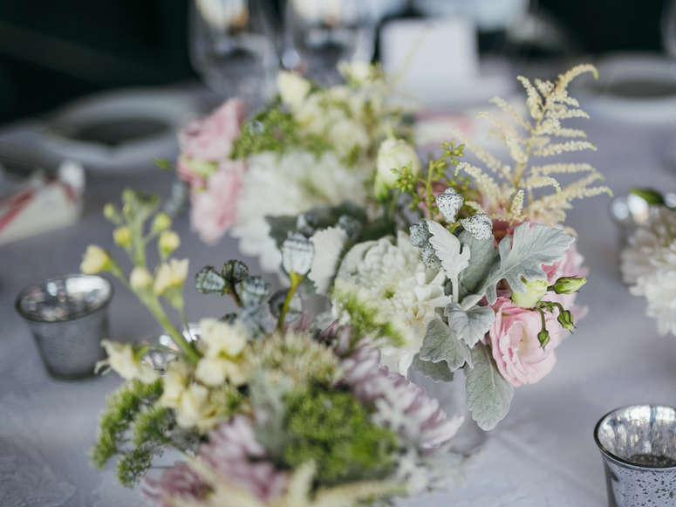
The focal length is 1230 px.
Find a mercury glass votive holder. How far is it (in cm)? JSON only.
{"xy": [651, 466], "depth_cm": 65.9}
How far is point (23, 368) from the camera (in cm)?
86.3
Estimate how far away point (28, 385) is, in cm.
84.4
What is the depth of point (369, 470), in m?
0.566
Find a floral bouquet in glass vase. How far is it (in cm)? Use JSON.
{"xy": [460, 256], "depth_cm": 66.4}
